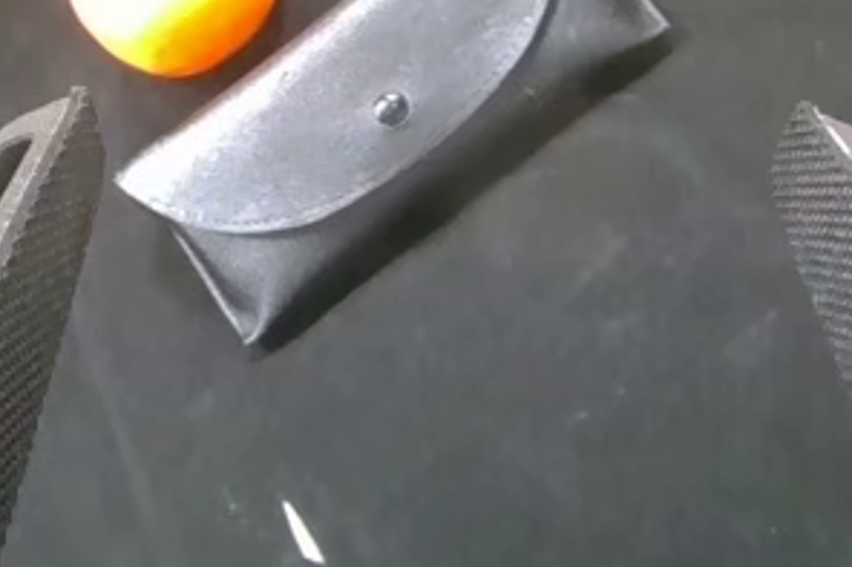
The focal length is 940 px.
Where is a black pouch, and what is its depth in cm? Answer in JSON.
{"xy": [493, 21], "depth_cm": 27.4}
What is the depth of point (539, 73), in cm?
27.4
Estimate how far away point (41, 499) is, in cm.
30.8
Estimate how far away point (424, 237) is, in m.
0.29
